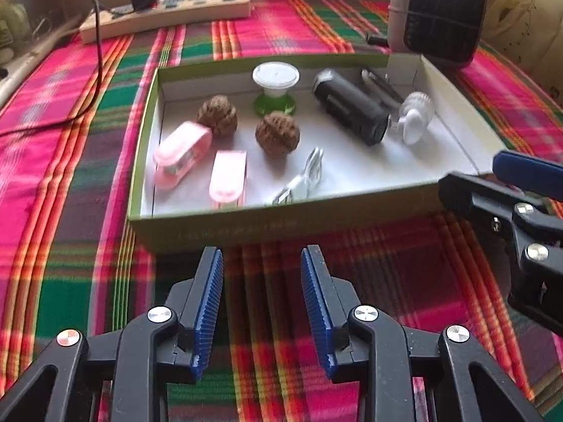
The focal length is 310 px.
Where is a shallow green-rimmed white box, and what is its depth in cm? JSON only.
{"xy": [286, 224], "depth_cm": 14.9}
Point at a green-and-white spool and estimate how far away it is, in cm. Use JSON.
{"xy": [276, 84], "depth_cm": 21.0}
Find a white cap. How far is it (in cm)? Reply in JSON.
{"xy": [414, 119], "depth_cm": 19.9}
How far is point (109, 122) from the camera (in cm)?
23.8
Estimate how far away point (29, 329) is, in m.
0.122
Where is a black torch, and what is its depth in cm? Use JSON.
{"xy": [351, 108], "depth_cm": 20.7}
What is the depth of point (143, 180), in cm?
16.3
